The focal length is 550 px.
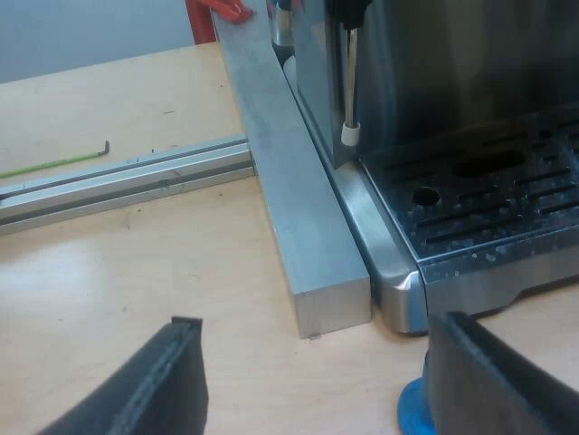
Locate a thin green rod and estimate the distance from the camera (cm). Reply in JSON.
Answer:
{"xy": [55, 163], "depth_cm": 54.0}

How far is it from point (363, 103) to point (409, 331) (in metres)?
0.158

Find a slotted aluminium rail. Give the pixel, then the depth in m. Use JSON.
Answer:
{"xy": [118, 182], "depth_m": 0.473}

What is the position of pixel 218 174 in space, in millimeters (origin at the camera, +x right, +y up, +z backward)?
(-71, 51, -494)

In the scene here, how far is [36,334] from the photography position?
0.405 m

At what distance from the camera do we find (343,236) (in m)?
0.371

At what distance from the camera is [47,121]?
1.945ft

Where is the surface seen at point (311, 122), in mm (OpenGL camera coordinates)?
(12, 91, -461)

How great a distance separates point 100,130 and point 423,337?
15.50 inches

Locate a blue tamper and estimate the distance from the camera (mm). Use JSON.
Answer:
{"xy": [412, 413], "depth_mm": 314}

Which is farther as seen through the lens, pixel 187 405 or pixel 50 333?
pixel 50 333

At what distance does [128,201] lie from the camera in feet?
1.603

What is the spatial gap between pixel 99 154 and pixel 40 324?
197 mm

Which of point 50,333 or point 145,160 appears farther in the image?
point 145,160

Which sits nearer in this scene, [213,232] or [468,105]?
[468,105]

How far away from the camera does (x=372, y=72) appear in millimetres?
368

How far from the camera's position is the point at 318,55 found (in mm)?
394

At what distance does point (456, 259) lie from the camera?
34.3cm

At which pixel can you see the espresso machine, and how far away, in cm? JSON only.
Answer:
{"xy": [453, 91], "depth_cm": 39.8}

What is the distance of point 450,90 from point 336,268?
15.7 cm

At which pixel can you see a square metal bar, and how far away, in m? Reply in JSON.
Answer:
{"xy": [289, 190], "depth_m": 0.407}

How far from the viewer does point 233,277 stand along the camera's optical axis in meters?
0.422
